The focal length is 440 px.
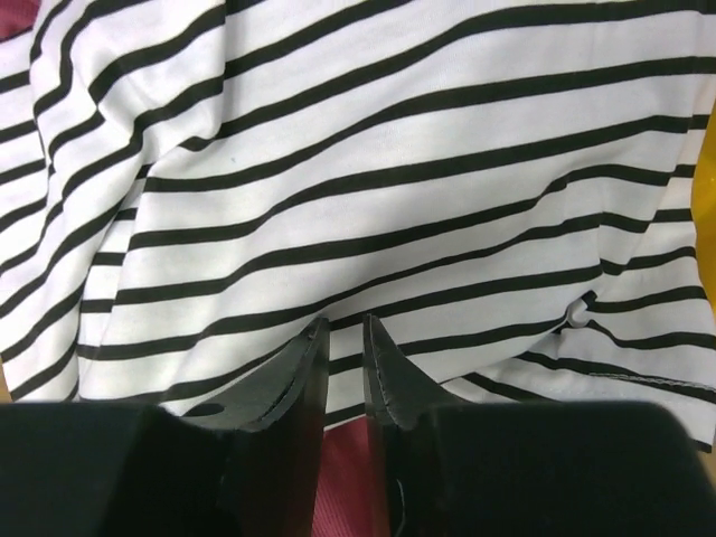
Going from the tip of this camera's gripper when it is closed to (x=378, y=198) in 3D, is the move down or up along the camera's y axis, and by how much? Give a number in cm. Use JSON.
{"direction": "up", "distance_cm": 4.2}

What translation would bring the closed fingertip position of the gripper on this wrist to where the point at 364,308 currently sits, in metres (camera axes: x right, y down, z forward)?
(0.007, -0.006, 0.015)

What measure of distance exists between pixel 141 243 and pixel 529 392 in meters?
0.152

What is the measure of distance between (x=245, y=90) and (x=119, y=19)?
1.83 inches

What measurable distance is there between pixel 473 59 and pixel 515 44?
13 millimetres

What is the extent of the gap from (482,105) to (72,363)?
18.8 cm

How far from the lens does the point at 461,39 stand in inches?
5.06

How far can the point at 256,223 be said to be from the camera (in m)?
0.154

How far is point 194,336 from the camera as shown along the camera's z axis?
6.04 inches

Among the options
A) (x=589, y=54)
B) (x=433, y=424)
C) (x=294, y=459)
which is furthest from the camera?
(x=589, y=54)

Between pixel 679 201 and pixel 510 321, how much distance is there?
0.080 meters

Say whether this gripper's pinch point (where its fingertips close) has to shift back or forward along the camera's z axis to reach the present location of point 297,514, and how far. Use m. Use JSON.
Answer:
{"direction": "back", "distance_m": 0.071}

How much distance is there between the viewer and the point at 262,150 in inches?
6.01

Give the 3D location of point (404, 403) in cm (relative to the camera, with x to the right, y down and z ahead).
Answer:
(0.8, 2.3, 7.7)

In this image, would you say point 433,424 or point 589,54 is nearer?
point 433,424

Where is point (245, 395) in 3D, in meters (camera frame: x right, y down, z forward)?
(-0.021, 0.023, 0.082)

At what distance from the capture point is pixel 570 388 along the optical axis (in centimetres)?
16.1

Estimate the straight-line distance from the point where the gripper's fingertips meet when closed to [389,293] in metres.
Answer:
0.024

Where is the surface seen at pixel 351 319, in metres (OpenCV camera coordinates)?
(-0.003, 0.018, 0.164)

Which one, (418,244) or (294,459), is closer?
(294,459)

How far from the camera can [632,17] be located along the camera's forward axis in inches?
5.33

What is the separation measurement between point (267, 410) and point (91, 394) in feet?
0.371

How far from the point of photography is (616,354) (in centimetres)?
15.9

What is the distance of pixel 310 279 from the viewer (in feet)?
0.481

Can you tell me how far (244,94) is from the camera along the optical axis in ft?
0.492

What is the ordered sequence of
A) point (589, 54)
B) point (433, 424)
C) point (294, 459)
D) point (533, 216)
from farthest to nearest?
point (533, 216) > point (589, 54) > point (294, 459) > point (433, 424)

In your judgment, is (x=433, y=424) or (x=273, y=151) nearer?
(x=433, y=424)
